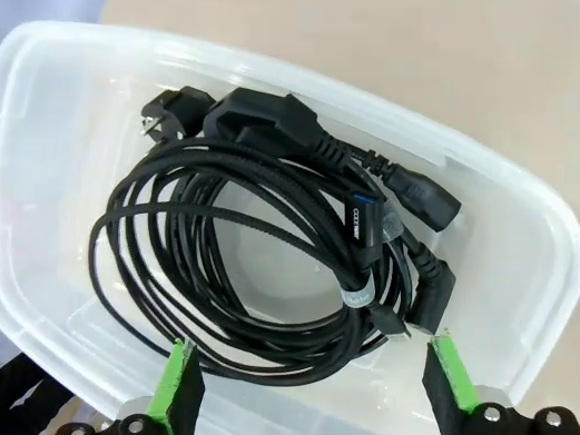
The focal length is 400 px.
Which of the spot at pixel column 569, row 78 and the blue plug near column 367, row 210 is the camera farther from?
The spot at pixel column 569, row 78 is further.
